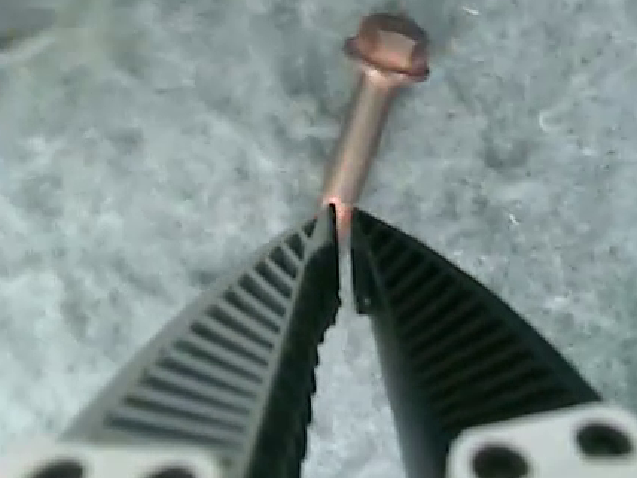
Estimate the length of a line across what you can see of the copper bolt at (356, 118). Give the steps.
Physical span: about 4.3 cm
Edge pixels: (323, 186), (407, 18)
Span in the image = sqrt((407 - 323)^2 + (186 - 18)^2) = 188 px
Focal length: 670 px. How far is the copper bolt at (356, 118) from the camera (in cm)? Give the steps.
Depth = focal length * physical span / span in the image = 670 * 4.3 / 188 = 15.3 cm
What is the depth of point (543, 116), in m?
0.145
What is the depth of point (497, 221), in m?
0.155
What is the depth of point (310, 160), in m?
0.152
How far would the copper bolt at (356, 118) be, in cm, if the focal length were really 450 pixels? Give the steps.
Depth = focal length * physical span / span in the image = 450 * 4.3 / 188 = 10.3 cm
